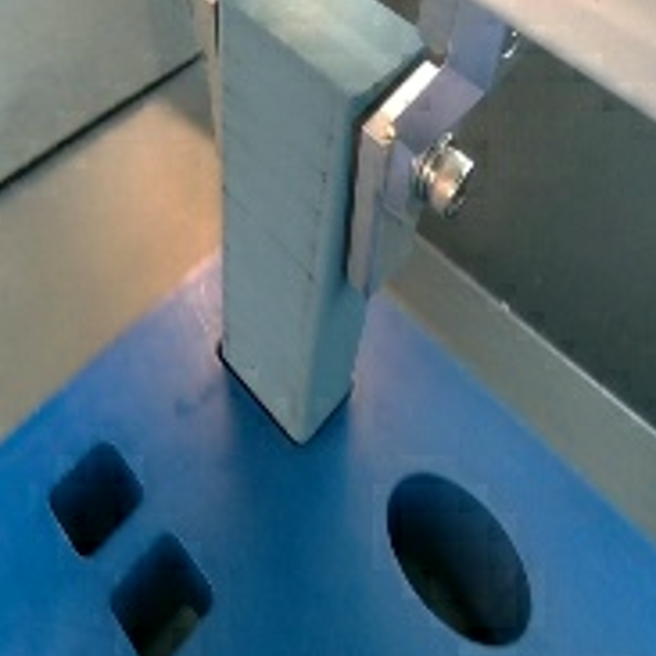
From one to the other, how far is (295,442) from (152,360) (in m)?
0.06

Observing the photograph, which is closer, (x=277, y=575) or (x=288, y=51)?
(x=288, y=51)

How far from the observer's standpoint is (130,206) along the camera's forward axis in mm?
297

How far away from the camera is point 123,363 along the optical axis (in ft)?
0.62

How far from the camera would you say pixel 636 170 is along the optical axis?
0.768 ft

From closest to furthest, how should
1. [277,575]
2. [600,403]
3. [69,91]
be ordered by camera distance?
[277,575]
[600,403]
[69,91]

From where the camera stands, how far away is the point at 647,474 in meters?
0.25

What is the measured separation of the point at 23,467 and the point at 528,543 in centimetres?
15.6

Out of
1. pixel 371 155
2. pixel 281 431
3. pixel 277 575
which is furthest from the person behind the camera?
pixel 281 431

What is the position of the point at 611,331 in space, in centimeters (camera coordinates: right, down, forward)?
(12.4, 0.1, 25.8)

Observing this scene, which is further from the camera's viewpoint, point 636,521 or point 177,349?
point 636,521

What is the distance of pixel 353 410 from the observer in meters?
0.19

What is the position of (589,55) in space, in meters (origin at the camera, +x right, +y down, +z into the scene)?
(0.033, -0.026, 0.074)

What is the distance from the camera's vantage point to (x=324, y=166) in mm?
114

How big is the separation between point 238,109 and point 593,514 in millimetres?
141

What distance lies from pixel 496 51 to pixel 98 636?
0.14 m

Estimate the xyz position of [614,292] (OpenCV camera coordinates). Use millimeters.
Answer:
(123, -12, 253)

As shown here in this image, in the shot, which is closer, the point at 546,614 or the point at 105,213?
the point at 546,614

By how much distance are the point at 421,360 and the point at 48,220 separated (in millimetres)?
208

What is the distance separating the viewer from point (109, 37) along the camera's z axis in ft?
1.09

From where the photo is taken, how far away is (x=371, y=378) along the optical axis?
196 millimetres

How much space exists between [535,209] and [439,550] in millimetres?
129

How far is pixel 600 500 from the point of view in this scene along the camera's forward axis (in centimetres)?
18.3
